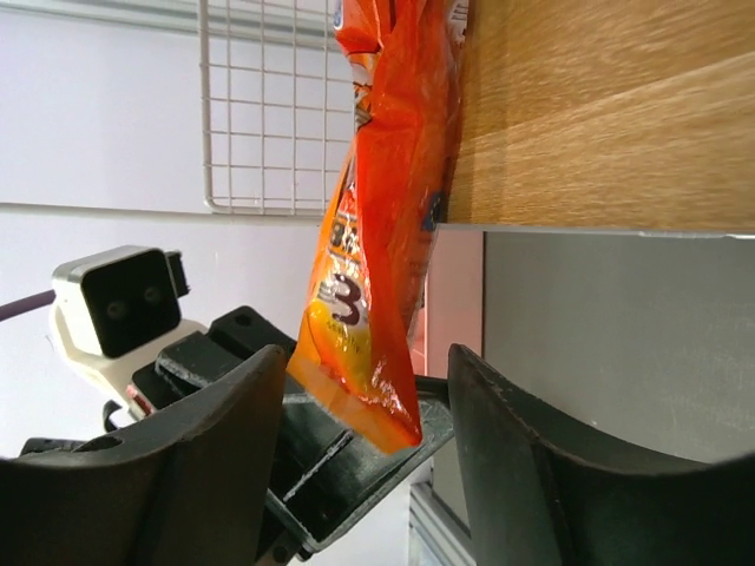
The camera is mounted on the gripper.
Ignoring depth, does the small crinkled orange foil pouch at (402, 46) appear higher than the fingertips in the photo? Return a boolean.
True
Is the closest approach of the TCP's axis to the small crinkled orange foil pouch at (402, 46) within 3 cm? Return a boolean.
False
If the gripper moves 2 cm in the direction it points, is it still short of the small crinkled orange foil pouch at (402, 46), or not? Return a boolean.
True
